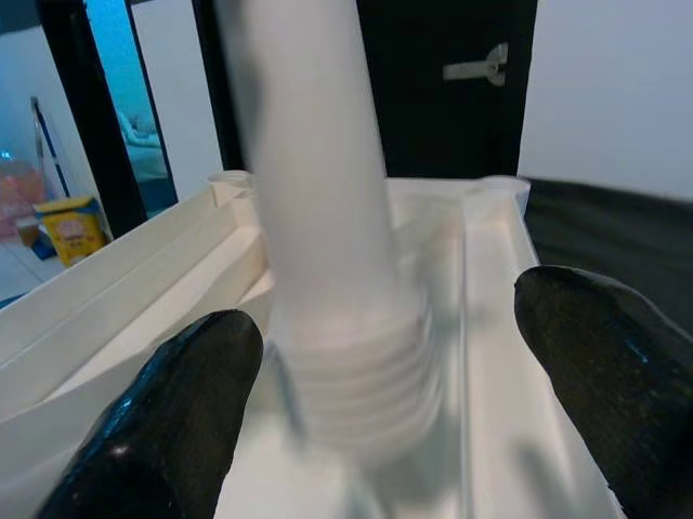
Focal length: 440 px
Input: In terms of depth, which comes first from the camera: the point at (169, 271) or the point at (42, 320)?
a) the point at (42, 320) b) the point at (169, 271)
Output: a)
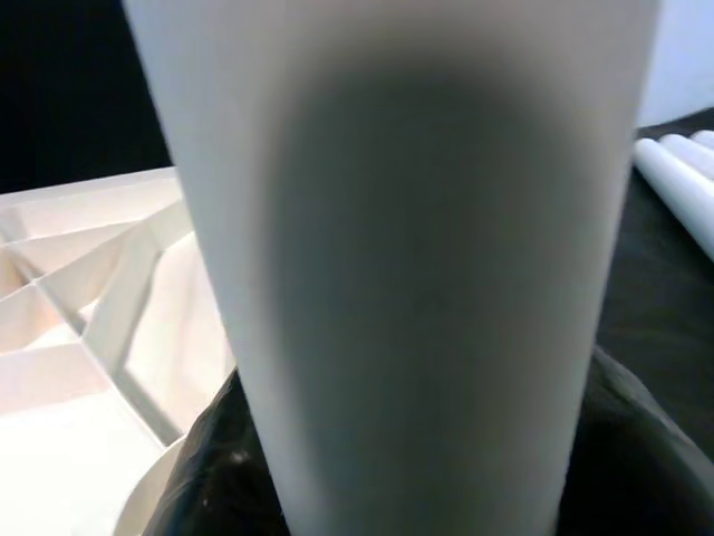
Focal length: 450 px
Input: In terms of depth, which comes first from the camera: the point at (227, 394) or the point at (40, 456)?
a) the point at (227, 394) b) the point at (40, 456)
Output: a)
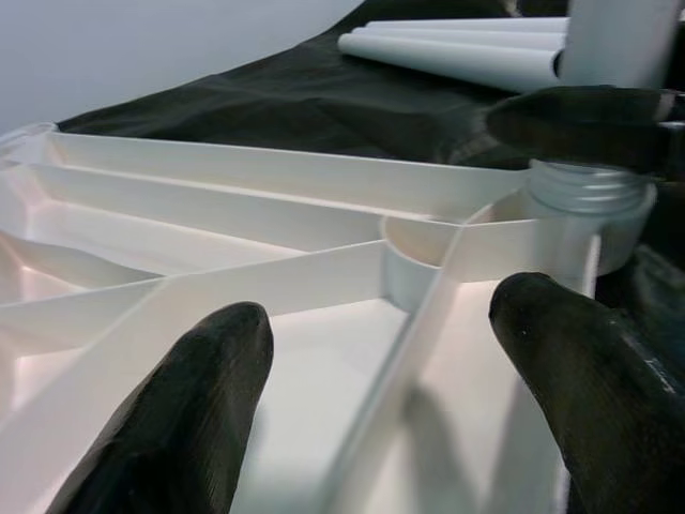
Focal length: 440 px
Input: In terms of depth, which comes first from the camera: the point at (65, 276) or the point at (234, 308)?
a) the point at (65, 276) b) the point at (234, 308)
Output: b)
